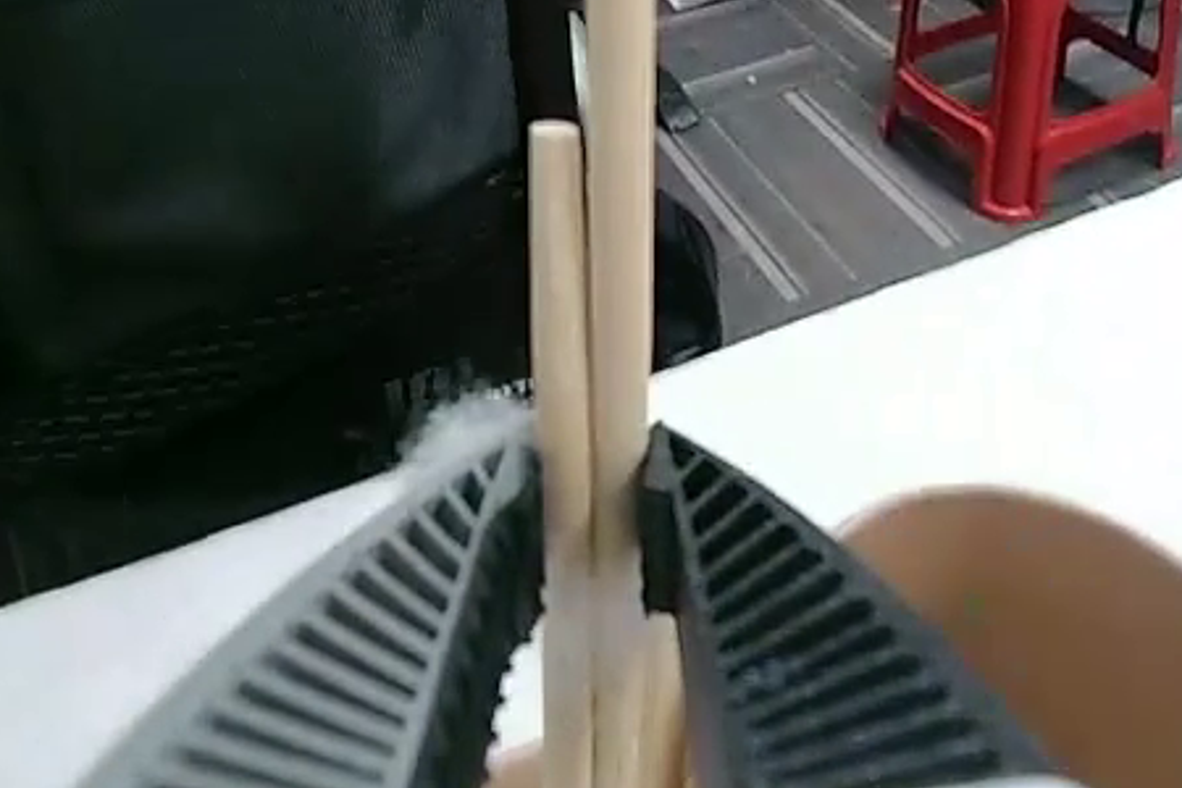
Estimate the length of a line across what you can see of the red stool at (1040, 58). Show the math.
Real span ≈ 42.6 cm
Endpoints: (898, 36), (1173, 79)
Span in the image = sqrt((1173 - 898)^2 + (79 - 36)^2) = 278 px
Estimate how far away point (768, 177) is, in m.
1.963
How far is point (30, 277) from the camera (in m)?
0.662
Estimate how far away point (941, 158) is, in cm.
195.7
